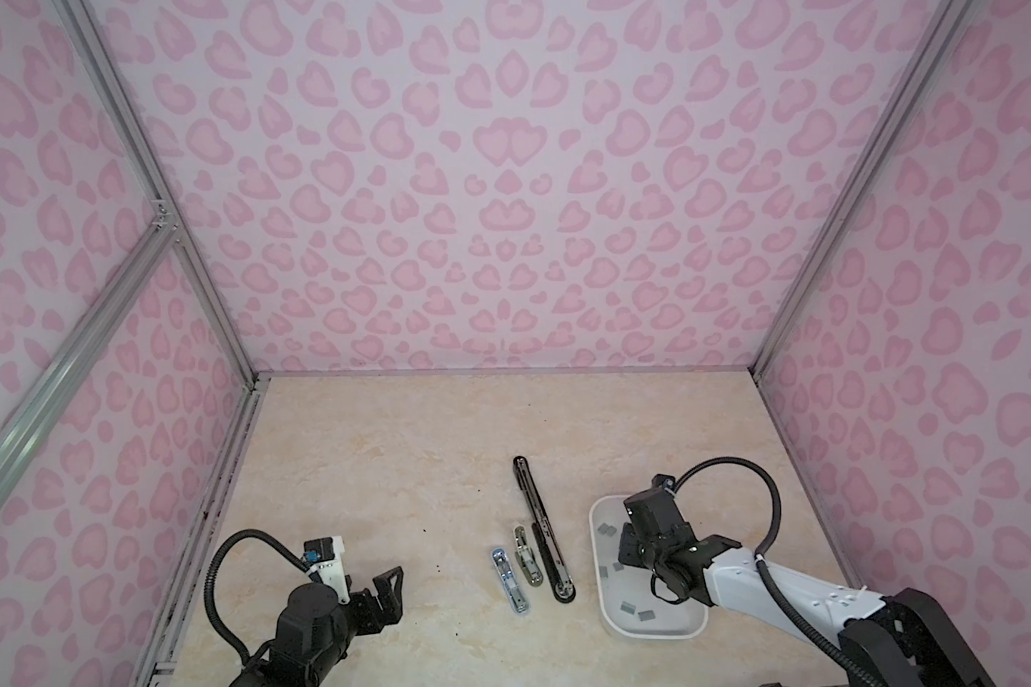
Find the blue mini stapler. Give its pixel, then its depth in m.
(507, 578), 0.901 m
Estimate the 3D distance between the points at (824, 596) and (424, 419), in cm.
79.6
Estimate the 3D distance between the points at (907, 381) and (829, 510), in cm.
30.5
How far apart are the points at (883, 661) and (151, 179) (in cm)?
114.6
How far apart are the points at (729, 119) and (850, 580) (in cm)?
82.2
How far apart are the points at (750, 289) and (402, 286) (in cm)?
71.7
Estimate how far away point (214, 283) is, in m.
1.077
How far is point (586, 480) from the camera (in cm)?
104.5
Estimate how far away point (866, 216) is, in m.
0.925
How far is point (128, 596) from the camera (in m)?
0.867
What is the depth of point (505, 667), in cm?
82.6
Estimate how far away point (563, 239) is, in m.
1.019
